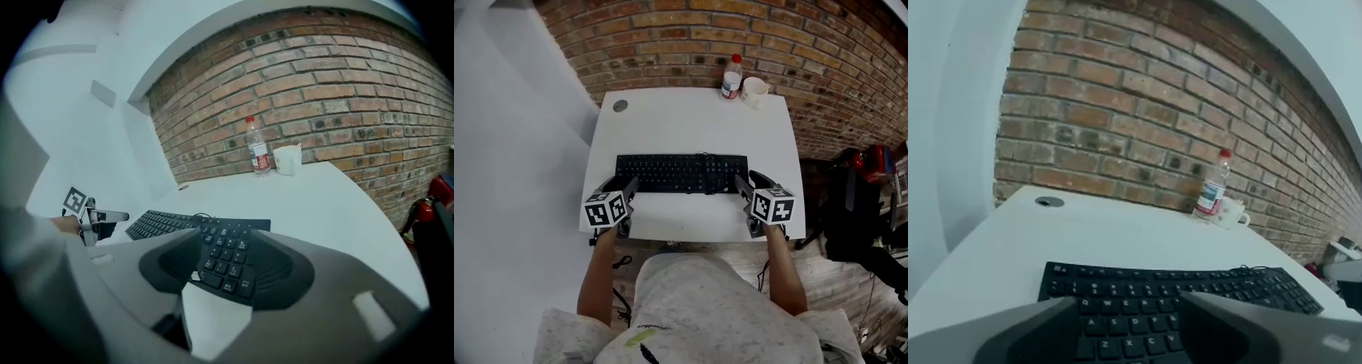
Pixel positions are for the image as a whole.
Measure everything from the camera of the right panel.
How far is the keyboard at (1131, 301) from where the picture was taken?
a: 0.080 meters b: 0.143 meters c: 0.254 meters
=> b
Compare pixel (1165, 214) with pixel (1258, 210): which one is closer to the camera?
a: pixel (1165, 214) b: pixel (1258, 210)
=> a
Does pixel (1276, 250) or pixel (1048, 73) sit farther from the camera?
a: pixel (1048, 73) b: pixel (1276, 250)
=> b
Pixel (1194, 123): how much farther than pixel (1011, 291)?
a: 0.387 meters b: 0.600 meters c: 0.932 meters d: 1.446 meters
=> a
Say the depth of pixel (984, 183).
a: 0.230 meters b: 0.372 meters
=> b
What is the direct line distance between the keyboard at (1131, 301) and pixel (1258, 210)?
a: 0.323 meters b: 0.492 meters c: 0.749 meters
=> c
